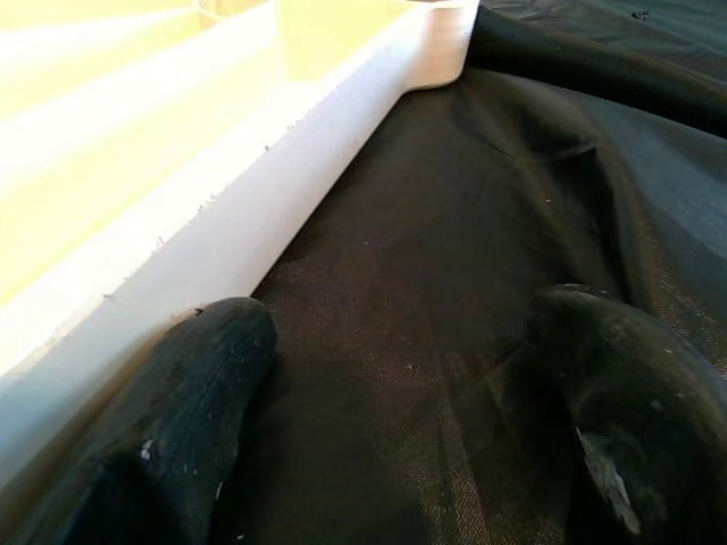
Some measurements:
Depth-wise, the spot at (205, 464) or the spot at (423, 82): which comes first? spot at (205, 464)
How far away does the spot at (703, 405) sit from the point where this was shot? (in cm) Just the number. 5.7
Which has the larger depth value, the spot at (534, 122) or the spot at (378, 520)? spot at (534, 122)
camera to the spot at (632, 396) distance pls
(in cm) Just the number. 6.7
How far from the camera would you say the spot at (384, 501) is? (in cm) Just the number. 8.5
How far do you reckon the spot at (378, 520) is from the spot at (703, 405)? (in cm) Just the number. 5.5
